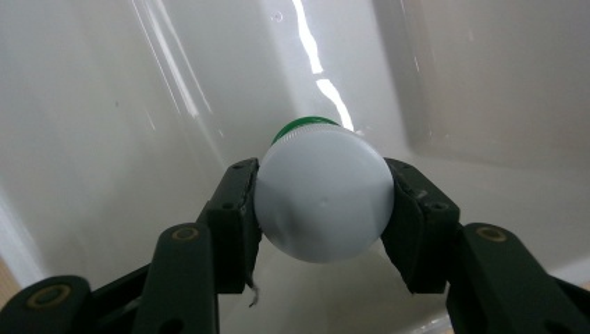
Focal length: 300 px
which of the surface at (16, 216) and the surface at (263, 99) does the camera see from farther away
surface at (263, 99)

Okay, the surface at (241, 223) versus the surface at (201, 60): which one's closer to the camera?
surface at (241, 223)

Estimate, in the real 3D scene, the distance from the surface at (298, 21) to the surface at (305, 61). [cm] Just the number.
2.3

